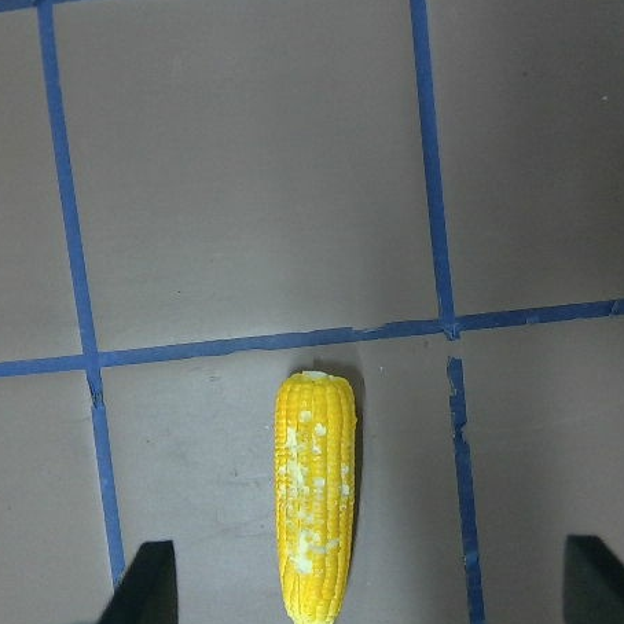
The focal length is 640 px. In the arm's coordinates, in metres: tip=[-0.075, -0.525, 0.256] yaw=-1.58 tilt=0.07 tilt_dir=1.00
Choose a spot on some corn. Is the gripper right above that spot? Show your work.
Corn: pixel (316, 419)
Spot straight below the gripper: (359, 385)
Offset right in the picture ≈ -0.026 m
Offset up in the picture ≈ -0.012 m
Picture right, in the arm's axes = (cos(yaw), sin(yaw)) = (cos(-1.58), sin(-1.58)) = (-0.009, -1.000)
Picture up, in the arm's axes = (-sin(yaw), cos(yaw)) = (1.000, -0.009)
Move = offset right × picture right + offset up × picture up = -0.026 × (-0.009, -1.000) + (-0.012) × (1.000, -0.009) = (-0.012, 0.026) m
Goal = tip + move = (-0.075, -0.525) + (-0.012, 0.026) = (-0.087, -0.499) m
Distance to move = √((-0.012)² + 0.026²) = 0.029 m
Lined up (within 0.02 m)? 0.029 ≥ 0.02, so no
